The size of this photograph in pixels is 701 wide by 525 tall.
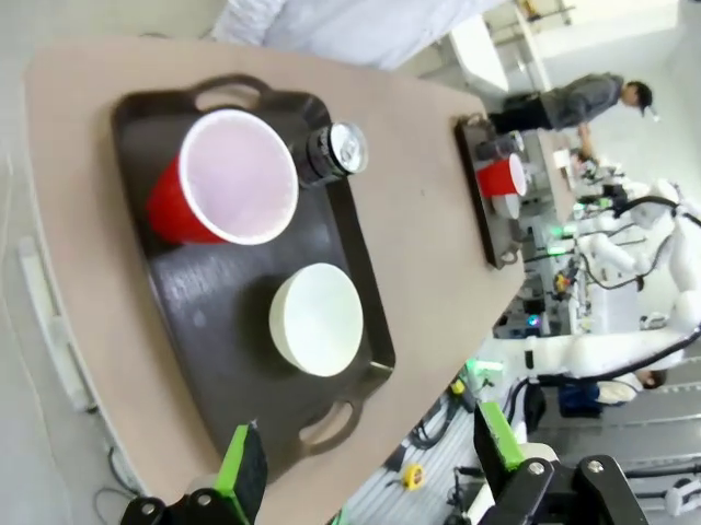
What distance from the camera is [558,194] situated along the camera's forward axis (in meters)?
2.13

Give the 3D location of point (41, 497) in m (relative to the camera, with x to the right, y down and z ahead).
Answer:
(-0.789, 0.593, 0.698)

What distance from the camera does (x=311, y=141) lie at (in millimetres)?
353

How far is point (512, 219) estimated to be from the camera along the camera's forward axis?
1048 mm

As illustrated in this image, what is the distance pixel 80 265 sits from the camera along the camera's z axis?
0.897 ft

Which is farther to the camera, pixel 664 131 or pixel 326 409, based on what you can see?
pixel 664 131

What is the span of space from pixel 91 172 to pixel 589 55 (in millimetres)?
4176

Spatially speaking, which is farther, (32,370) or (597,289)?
(597,289)

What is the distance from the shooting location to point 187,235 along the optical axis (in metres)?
0.29

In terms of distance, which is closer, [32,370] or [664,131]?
[32,370]

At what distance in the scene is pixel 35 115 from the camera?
24.0 centimetres

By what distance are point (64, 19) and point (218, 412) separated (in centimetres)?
129.1

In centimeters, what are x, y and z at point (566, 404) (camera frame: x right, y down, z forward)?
(174.7, 103.5, 263.1)

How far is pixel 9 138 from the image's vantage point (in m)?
0.74

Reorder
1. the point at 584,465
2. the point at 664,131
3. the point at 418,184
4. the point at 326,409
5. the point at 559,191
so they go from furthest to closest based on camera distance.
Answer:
the point at 664,131 > the point at 559,191 > the point at 418,184 > the point at 326,409 > the point at 584,465

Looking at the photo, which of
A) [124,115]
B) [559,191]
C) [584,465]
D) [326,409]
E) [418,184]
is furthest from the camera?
[559,191]

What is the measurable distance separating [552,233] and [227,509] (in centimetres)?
279.3

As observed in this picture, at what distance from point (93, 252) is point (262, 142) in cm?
16.6

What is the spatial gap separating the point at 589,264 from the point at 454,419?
77.89 inches

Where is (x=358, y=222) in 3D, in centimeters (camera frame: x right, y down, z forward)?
(2.2, -6.2, 50.8)

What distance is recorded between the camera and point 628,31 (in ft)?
8.09

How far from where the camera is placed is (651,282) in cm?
343.7

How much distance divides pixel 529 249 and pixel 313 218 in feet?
7.59
